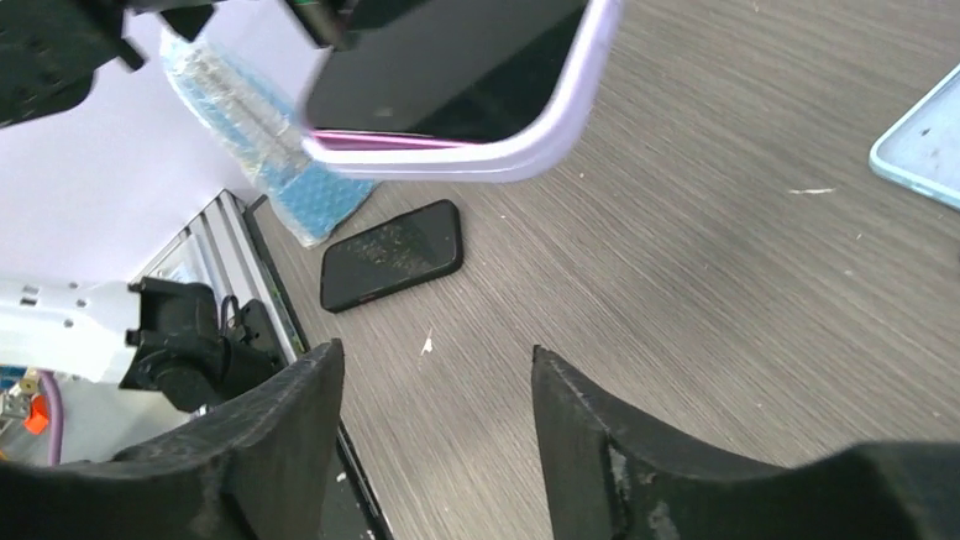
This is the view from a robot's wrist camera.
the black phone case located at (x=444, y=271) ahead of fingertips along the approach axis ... 0.23 metres
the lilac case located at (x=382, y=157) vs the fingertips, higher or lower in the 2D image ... higher
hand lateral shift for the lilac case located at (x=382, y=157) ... left: 0.01 metres
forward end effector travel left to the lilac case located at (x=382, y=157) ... 0.02 metres
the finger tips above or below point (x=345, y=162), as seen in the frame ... below
